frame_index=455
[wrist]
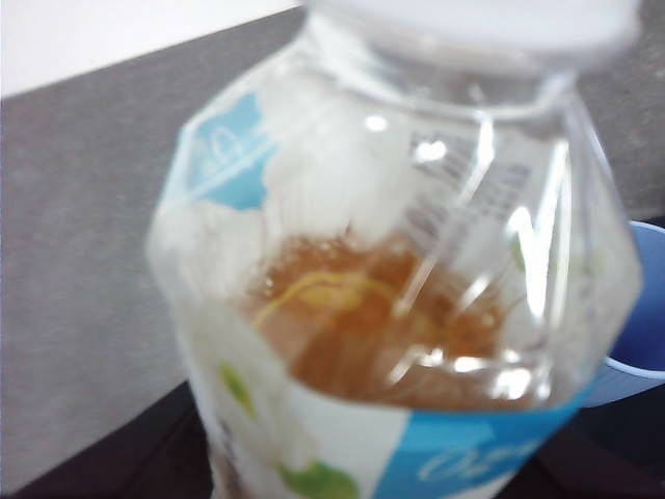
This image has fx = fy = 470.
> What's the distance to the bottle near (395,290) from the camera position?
Roughly 0.213 meters
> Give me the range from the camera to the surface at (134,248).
Roughly 0.432 meters
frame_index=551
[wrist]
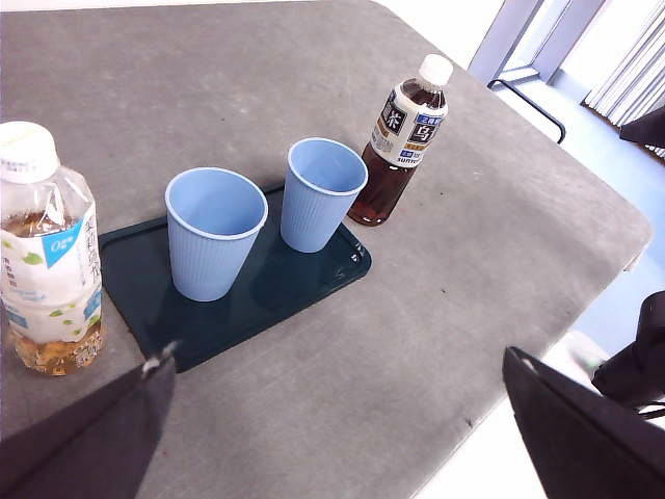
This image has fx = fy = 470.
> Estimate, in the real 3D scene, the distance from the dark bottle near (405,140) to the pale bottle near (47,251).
Roughly 0.355 meters
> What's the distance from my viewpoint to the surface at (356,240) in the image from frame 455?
Roughly 0.238 meters
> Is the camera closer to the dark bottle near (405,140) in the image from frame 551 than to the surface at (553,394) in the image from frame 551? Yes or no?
No
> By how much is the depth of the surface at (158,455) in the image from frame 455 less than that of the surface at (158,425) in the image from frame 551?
0.035 meters
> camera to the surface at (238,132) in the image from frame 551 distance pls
Roughly 0.642 meters
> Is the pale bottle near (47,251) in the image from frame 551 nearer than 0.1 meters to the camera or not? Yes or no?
No
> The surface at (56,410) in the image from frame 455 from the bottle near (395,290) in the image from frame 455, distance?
Roughly 0.301 meters
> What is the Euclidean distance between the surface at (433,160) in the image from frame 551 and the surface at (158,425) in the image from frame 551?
Roughly 0.696 meters
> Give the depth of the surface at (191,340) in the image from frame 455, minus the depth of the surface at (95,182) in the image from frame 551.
-0.291 meters
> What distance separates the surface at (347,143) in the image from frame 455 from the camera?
Roughly 0.305 meters
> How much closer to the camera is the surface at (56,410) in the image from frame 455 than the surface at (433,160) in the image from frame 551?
0.395 meters
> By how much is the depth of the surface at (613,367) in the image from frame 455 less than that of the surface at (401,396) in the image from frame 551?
0.253 meters
